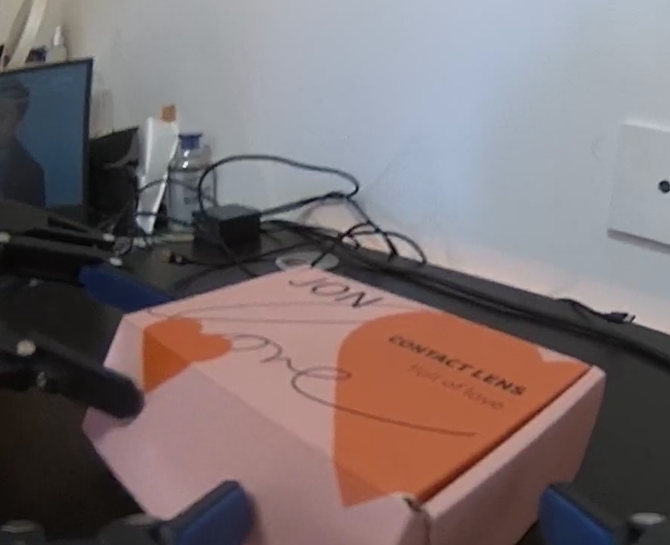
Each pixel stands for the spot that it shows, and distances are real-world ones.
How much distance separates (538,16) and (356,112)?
225 mm

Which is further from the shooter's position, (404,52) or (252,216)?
(252,216)

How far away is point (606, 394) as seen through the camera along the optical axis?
0.29 meters

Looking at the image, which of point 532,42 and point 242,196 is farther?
point 242,196

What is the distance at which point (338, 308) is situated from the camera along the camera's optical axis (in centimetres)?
22.4

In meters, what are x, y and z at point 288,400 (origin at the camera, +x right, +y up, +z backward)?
(-0.014, -0.037, -0.160)

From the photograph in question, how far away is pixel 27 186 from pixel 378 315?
2.148ft

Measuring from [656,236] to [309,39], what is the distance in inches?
17.14

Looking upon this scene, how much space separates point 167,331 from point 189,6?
725 mm

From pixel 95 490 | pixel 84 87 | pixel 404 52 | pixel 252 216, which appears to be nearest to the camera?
pixel 95 490

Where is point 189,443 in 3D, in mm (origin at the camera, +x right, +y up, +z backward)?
(-49, -55, -174)

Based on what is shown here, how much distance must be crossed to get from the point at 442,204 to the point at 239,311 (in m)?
0.35

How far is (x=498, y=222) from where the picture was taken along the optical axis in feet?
1.62

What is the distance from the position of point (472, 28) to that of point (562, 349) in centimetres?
31.0

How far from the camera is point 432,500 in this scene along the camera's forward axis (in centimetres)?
12.1

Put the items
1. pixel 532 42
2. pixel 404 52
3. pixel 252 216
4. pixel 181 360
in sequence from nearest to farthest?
1. pixel 181 360
2. pixel 532 42
3. pixel 404 52
4. pixel 252 216

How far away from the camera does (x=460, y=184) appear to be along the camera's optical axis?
1.684 ft

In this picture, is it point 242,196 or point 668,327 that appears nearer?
point 668,327

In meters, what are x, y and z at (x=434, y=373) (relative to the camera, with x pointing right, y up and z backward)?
(0.032, -0.032, -0.174)

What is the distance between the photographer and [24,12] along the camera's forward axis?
3.256ft

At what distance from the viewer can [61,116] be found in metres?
0.67

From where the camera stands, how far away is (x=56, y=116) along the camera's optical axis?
66.4 cm

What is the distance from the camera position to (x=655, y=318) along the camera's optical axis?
0.40 m
